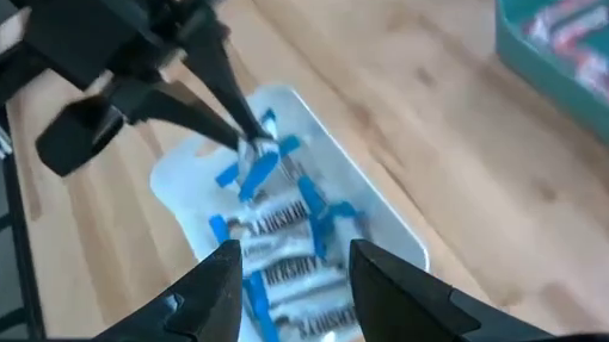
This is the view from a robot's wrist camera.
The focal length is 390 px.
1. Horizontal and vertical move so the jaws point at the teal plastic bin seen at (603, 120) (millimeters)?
right: 223 / up: 8
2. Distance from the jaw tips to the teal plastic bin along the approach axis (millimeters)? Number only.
174
